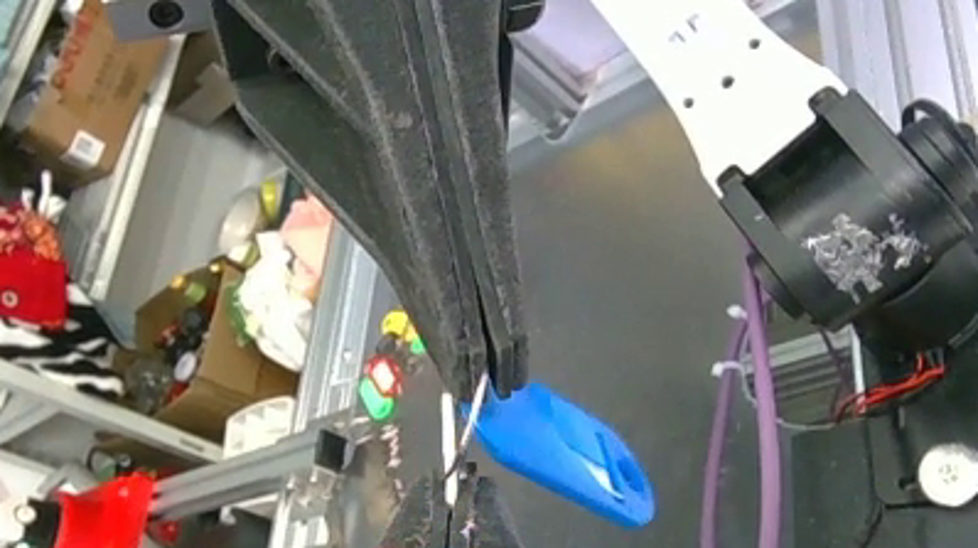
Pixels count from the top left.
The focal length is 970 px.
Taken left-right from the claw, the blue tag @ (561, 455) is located 0.6 in right.
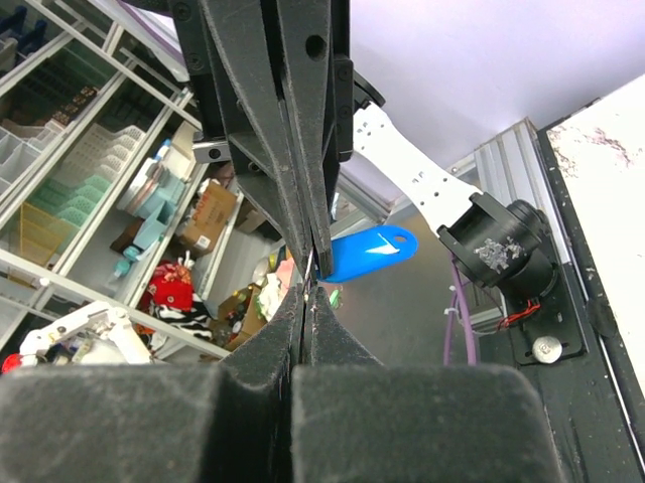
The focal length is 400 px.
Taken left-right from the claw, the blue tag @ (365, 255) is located 0.8 in right.
